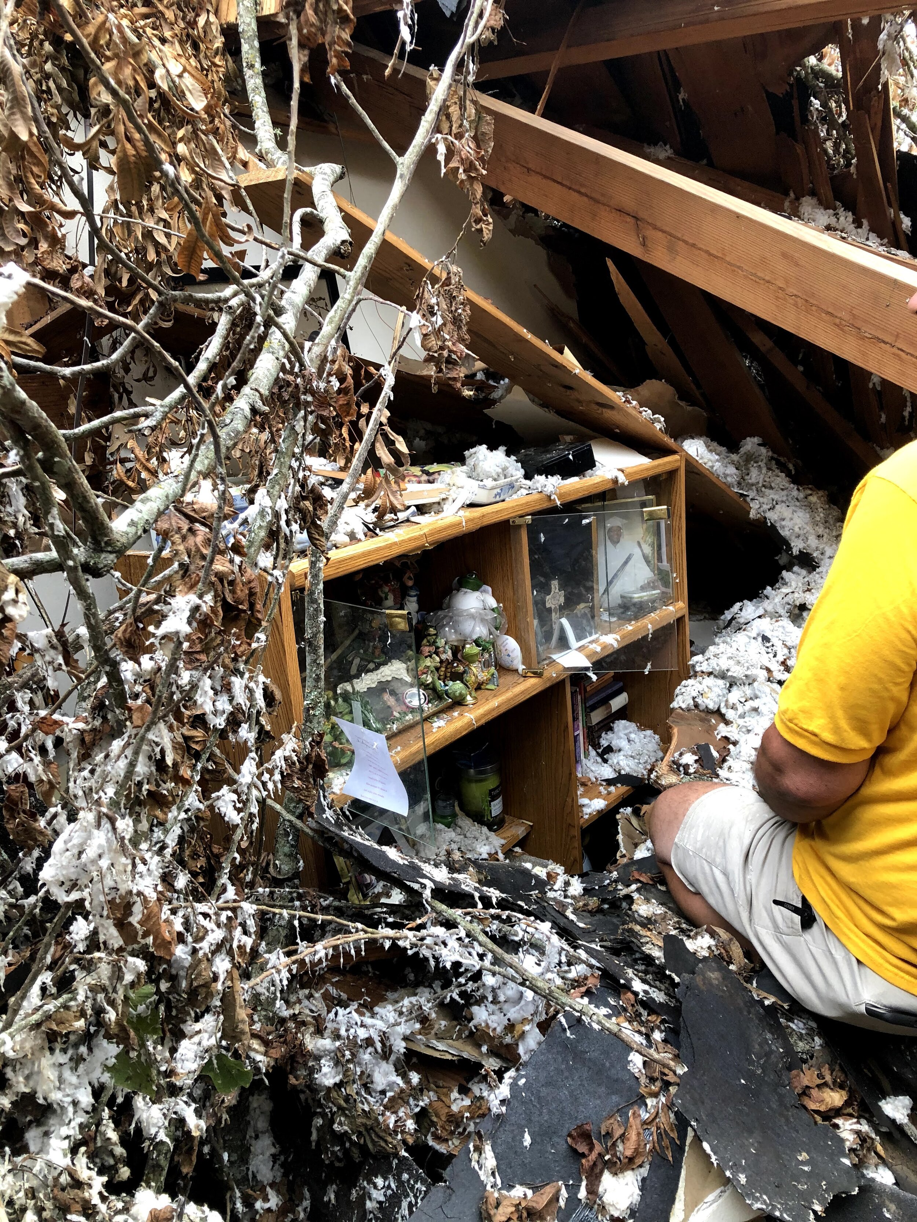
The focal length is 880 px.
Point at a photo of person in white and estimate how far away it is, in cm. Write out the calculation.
Position in the image: (621, 566)
Endpoints: (614, 617), (619, 514)
Size in the image = √((619 - 614)² + (617 - 514)²) = 103 px
Real size ≈ 25.4 cm
Depth = focal length · real size / size in the image = 880 · 25.4 / 103 = 217.0 cm
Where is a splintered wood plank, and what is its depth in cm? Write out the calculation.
Position in the image: (484, 319)
Endpoints: (253, 172), (675, 447)
Size in the image = √((675 - 253)² + (447 - 172)²) = 504 px
Real size ≈ 105.9 cm
Depth = focal length · real size / size in the image = 880 · 105.9 / 504 = 184.9 cm
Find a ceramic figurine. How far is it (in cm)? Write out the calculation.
Position in the image: (470, 611)
Endpoints: (440, 631), (493, 595)
Size in the image = √((493 - 440)² + (631 - 595)²) = 64 px
Real size ≈ 13.5 cm
Depth = focal length · real size / size in the image = 880 · 13.5 / 64 = 185.6 cm
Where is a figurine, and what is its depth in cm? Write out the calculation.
Position in the image: (432, 664)
Endpoints: (430, 624), (433, 696)
Size in the image = √((433 - 430)² + (696 - 624)²) = 72 px
Real size ≈ 14.4 cm
Depth = focal length · real size / size in the image = 880 · 14.4 / 72 = 176.0 cm
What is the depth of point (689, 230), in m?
1.629
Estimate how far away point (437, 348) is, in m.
1.361
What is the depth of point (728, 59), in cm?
206.0
